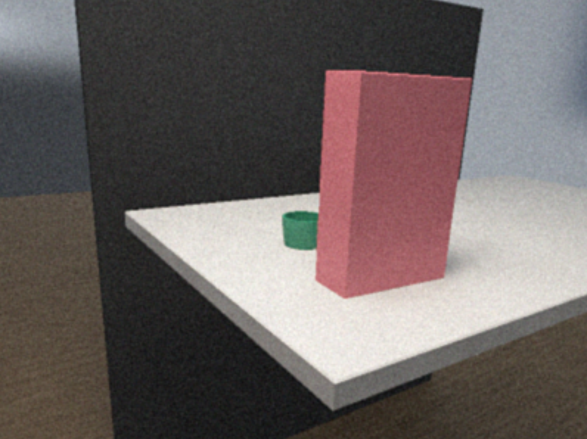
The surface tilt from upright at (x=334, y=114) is 0°.
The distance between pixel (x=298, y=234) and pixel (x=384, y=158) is 8.8 inches.
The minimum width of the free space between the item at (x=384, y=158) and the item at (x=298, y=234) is 4.0 inches.
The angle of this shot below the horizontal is 15°.
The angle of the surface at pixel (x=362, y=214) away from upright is 0°.
